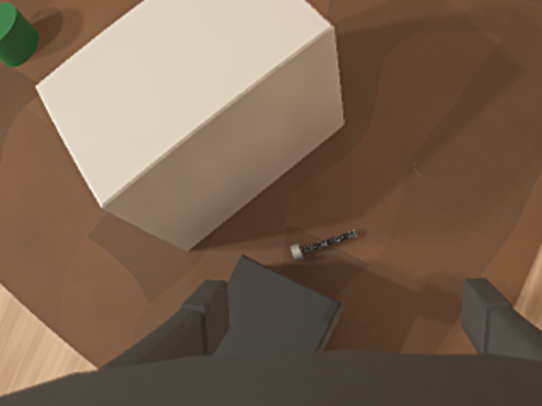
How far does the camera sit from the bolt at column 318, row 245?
22.3 cm.
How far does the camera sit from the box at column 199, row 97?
16.0 cm.
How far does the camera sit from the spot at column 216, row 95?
15.9 cm.
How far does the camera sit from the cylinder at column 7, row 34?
26.1 cm.
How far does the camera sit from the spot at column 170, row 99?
16.2 cm.
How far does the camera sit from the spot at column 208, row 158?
17.7 cm.
